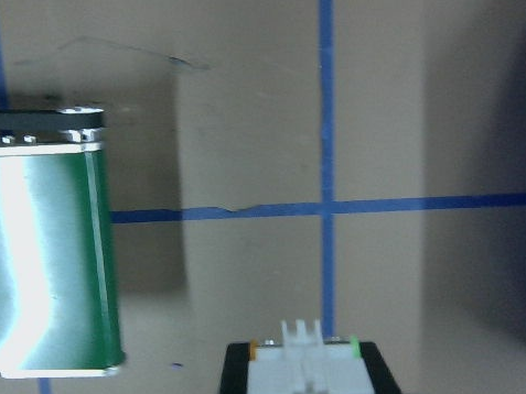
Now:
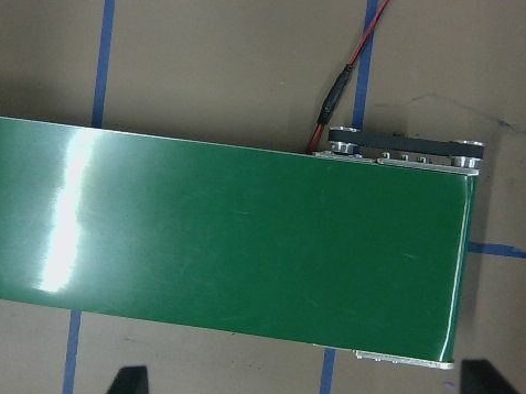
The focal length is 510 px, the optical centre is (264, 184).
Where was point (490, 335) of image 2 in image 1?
[212, 306]
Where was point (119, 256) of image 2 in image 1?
out of view
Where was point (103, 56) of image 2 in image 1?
out of view
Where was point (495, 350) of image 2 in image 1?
[220, 322]
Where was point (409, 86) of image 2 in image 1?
[50, 32]
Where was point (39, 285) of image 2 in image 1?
out of view
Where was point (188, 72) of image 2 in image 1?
out of view
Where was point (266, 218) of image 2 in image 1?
out of view
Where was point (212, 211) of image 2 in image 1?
out of view
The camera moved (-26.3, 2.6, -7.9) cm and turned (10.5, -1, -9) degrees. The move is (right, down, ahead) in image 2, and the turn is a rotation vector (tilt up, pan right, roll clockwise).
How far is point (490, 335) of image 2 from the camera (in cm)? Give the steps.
In image 1: (212, 306)
Lens distortion: small
Corrected for the turn = (212, 306) rotated by (-10.5, 1, 9) degrees = (191, 400)
Disparity in x = 191 - 490 = -299 px
Pixels from centre = 191 - 264 = -73 px
Depth = (focal length × move right - pixels from centre × move ahead) / disparity = (510 × (-26.3) - (-73) × (-7.9)) / (-299) = (-13413 - 576.7) / (-299) = -13989.7 / (-299) = 46.8 cm
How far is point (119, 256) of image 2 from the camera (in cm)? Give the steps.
In image 1: out of view, so can't triangulate
Depth ≈ 41.6 cm
